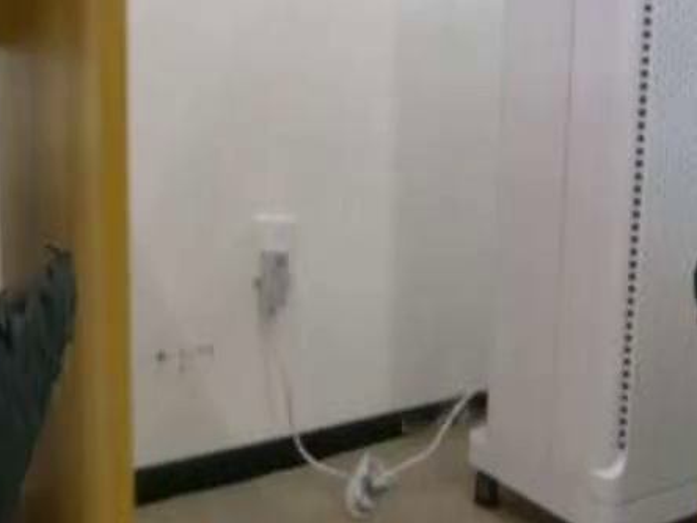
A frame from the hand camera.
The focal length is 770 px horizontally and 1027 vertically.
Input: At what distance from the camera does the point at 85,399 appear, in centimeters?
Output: ~59.5 cm
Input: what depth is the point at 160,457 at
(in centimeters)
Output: ~132.9 cm
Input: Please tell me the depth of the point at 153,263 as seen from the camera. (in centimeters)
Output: ~128.9 cm
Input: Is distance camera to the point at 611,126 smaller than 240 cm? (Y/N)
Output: Y
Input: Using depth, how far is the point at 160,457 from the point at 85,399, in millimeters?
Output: ~766 mm
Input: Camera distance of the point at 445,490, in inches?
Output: ~55.2 in
